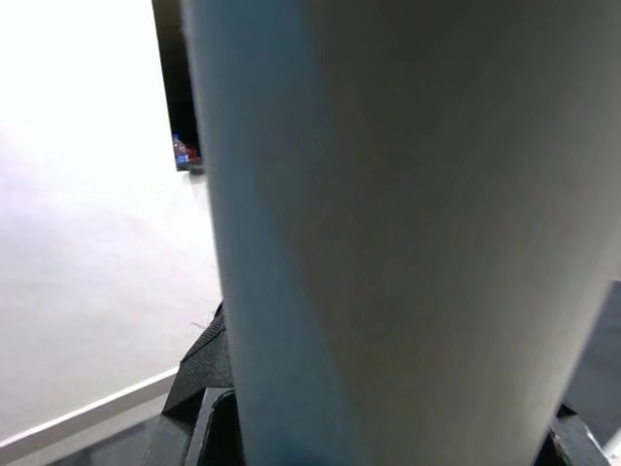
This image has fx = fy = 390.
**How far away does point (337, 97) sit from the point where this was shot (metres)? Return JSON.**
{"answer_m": 0.039}

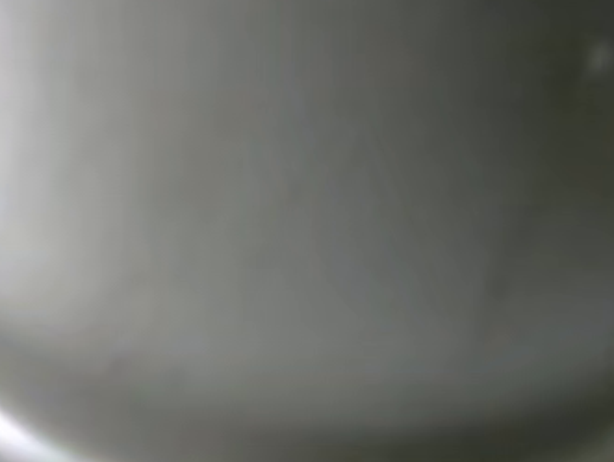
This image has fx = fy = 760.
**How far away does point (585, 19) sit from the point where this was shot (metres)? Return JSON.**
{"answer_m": 0.061}

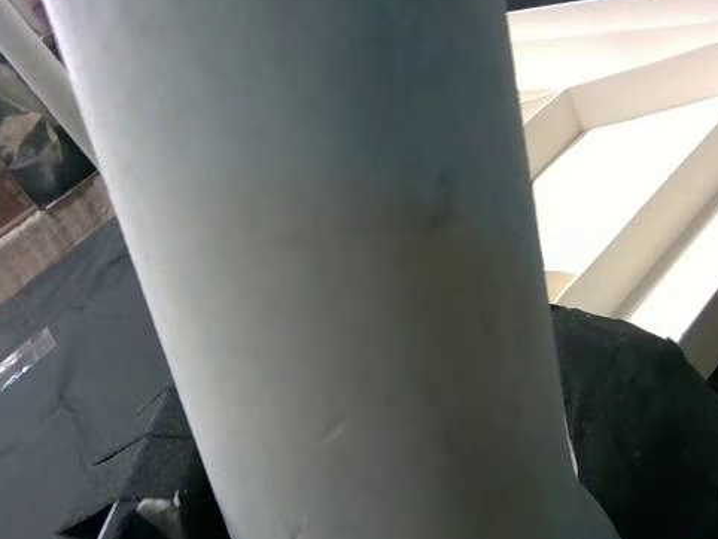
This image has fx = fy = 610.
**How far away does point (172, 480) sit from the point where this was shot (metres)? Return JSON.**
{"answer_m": 0.063}

